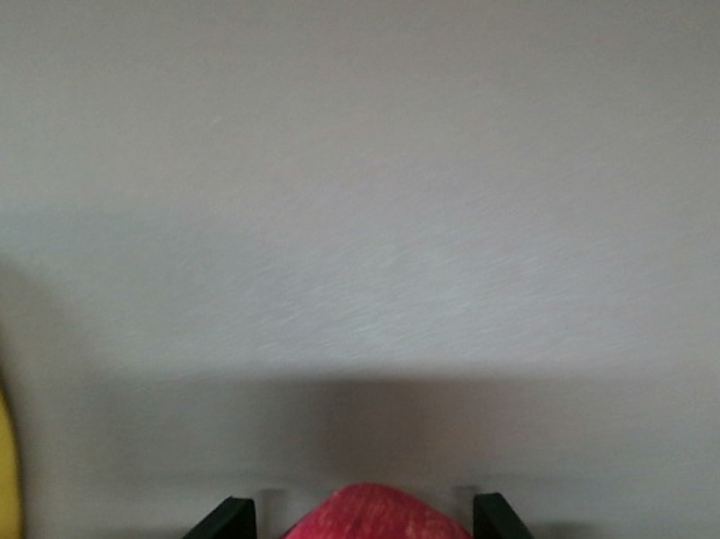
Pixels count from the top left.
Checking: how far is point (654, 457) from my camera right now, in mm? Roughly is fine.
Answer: roughly 154 millimeters
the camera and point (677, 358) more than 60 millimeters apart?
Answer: yes
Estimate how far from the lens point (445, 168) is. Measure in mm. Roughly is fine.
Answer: roughly 172 millimeters
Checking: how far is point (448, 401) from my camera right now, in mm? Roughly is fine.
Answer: roughly 162 millimeters
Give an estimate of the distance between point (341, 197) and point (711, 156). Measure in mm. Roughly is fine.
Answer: roughly 110 millimeters
